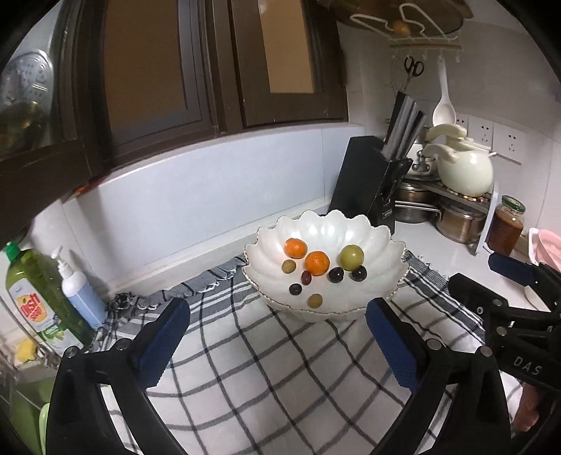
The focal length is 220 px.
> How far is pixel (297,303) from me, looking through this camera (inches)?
13.4 inches
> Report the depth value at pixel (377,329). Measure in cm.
9.4 centimeters
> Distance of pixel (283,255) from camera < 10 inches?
No
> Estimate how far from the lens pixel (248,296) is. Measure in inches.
14.8 inches
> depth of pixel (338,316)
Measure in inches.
10.1 inches
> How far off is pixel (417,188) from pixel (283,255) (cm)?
38.9 centimeters
